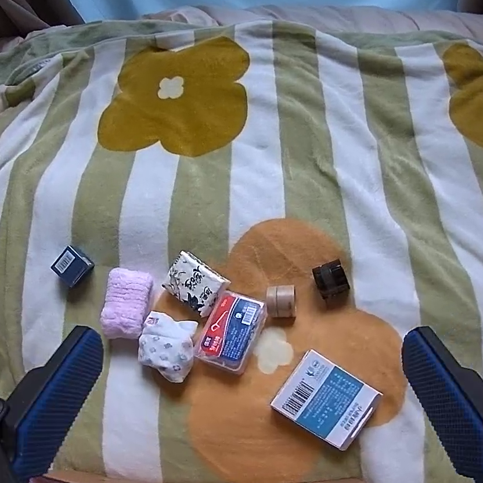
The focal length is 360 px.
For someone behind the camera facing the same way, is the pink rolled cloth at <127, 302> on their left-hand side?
yes
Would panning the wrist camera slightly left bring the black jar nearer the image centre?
no
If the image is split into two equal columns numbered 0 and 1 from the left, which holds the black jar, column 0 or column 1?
column 1
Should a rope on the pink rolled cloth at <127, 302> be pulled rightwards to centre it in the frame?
yes
